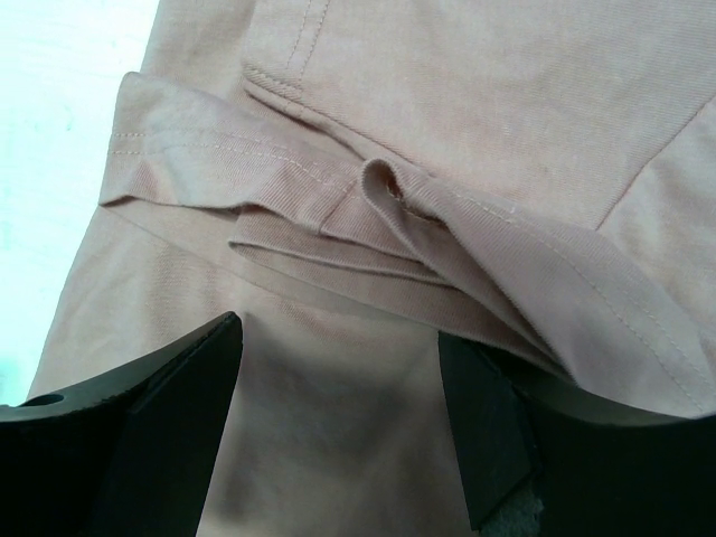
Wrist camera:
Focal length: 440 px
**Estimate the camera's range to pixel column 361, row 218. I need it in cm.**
Roughly 14 centimetres.

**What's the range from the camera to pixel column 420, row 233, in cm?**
Roughly 13 centimetres from the viewpoint.

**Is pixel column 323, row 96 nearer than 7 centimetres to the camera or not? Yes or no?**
No

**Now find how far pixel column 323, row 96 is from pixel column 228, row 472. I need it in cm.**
roughly 14 centimetres

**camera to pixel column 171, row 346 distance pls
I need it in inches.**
It's roughly 4 inches from the lens.

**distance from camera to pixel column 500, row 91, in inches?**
That's 5 inches.

